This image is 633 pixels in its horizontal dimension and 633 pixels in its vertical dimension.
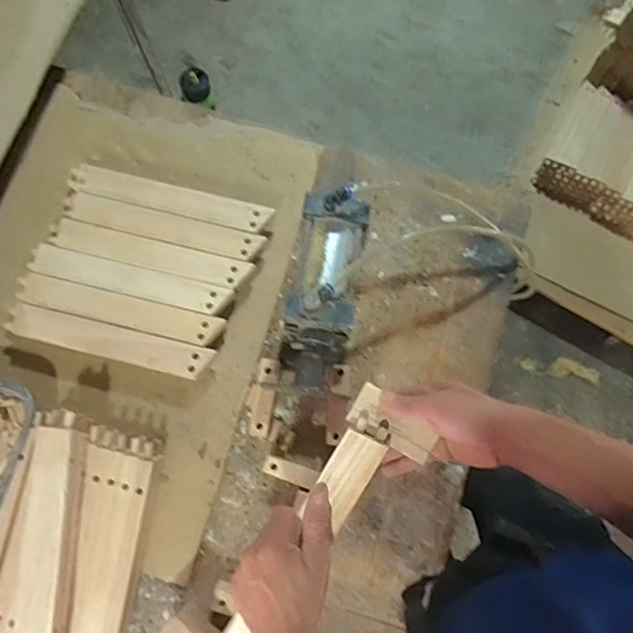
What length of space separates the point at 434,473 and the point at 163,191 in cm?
56.3

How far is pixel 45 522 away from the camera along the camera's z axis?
1.933 feet

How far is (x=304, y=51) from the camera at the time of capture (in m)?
1.58

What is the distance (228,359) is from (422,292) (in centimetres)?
30.6

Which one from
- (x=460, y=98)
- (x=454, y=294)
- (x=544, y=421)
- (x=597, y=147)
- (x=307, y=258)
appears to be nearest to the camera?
(x=544, y=421)

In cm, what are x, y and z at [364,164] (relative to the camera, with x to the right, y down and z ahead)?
(7.7, -24.2, 78.7)

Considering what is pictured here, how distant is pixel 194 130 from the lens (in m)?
0.79

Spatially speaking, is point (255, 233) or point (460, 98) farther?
point (460, 98)

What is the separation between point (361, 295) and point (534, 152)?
0.93 metres

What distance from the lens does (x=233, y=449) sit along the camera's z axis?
27.10 inches

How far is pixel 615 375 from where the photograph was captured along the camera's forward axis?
136.9 centimetres

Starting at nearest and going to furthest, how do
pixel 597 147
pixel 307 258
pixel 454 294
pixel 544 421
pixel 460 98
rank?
pixel 544 421 < pixel 307 258 < pixel 454 294 < pixel 597 147 < pixel 460 98

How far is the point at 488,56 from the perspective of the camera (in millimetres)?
1532

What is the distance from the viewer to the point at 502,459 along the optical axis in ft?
1.50

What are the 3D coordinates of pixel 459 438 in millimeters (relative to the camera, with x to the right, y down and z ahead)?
(131, 113, 454)

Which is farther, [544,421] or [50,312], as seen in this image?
[50,312]

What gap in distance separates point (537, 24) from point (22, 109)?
59.17 inches

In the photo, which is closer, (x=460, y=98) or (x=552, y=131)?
(x=552, y=131)

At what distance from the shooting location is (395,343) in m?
0.73

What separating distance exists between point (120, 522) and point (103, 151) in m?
0.55

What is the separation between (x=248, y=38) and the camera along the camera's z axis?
1.57 meters

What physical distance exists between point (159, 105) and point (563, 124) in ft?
3.61

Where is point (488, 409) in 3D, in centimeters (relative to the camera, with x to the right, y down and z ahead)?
(15.7, 8.5, 45.1)
